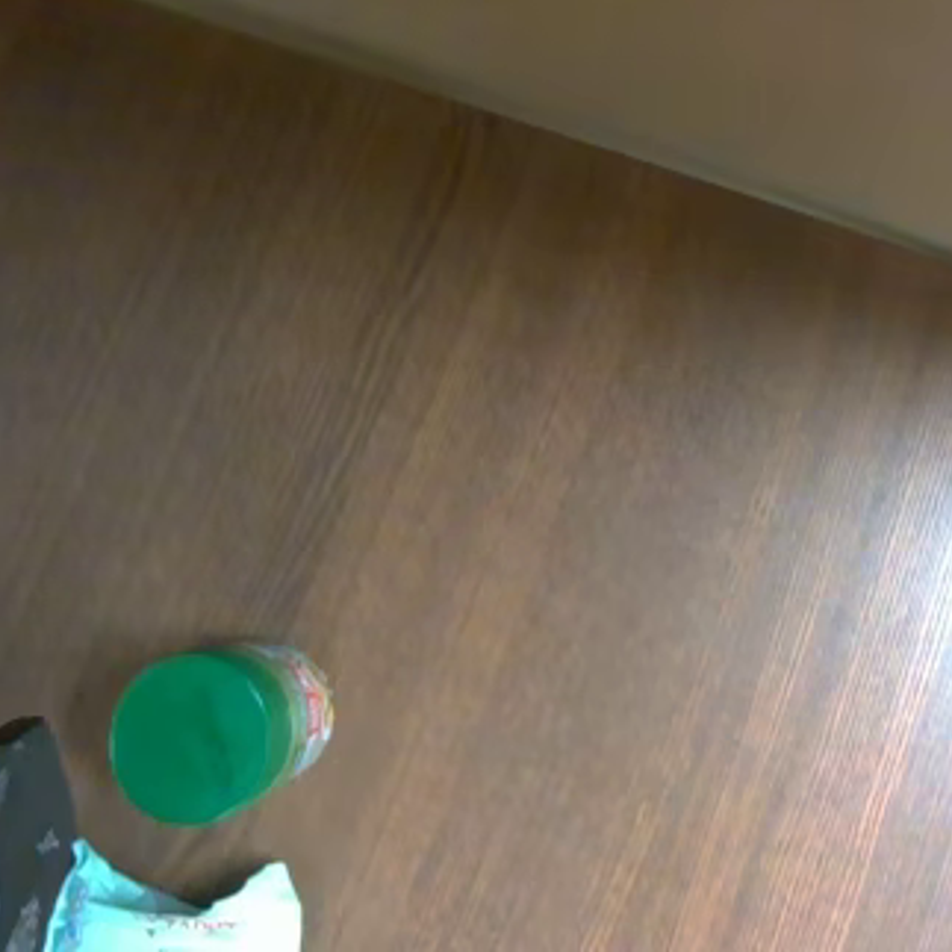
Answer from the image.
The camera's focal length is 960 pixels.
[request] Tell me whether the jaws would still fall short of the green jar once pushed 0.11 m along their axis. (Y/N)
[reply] Y
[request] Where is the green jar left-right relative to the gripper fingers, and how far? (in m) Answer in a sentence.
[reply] I need to move sideways to line up with the green jar, and the move is 0.135 m left.
